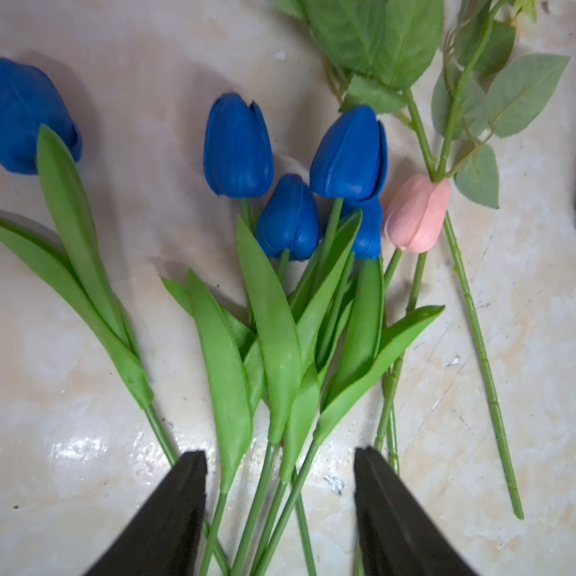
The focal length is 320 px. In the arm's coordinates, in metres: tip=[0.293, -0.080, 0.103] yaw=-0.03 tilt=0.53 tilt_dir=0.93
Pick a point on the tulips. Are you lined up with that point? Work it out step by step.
Tulips: pixel (237, 145)
Spot straight below the gripper: (234, 386)
Gap right in the image ≈ 0.001 m
Gap up in the image ≈ 0.108 m
Image right, in the arm's axes = (cos(yaw), sin(yaw)) = (cos(-0.03), sin(-0.03)) = (1.000, -0.030)
Image up, in the arm's axes = (-sin(yaw), cos(yaw)) = (0.030, 1.000)
Move = gap right × image right + gap up × image up = 0.001 × (1.000, -0.030) + 0.108 × (0.030, 1.000) = (0.004, 0.108) m
New position = tip + move = (0.293, -0.080) + (0.004, 0.108) = (0.297, 0.028) m
Length of the move = √(0.004² + 0.108²) = 0.108 m
Lined up (within 0.02 m)? 0.108 ≥ 0.02, so no
